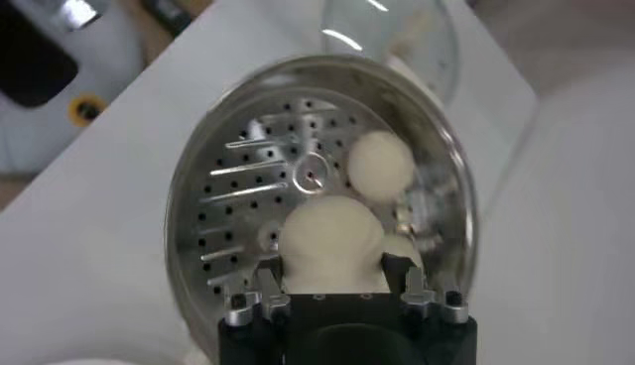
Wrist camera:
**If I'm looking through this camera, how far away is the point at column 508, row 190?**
Estimated at 64.4cm.

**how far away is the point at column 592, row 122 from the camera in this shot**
It's roughly 62.0cm from the lens.

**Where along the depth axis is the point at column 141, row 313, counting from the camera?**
About 39.9cm.

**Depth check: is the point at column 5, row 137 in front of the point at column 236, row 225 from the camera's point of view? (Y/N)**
N

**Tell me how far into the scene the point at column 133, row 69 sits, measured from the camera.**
The camera is 93.8cm from the point at column 133, row 69.

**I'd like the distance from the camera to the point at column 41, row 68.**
The point at column 41, row 68 sits about 81.0cm away.

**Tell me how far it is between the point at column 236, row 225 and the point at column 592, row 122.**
69.1cm

